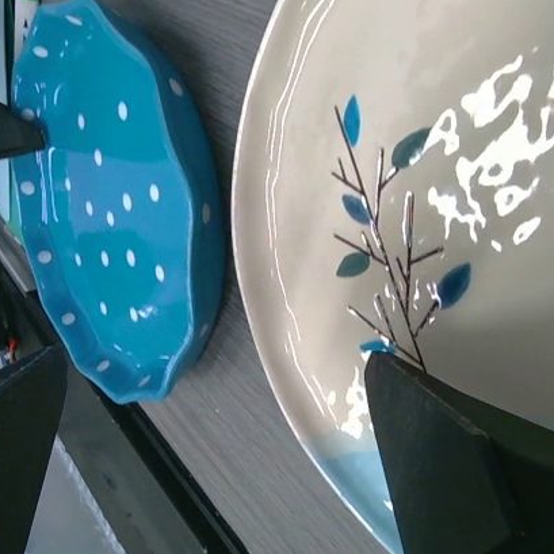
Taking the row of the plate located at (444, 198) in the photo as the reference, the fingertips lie below it.
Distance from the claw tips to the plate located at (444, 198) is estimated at 2.9 inches.
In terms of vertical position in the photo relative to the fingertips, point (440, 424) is further down.
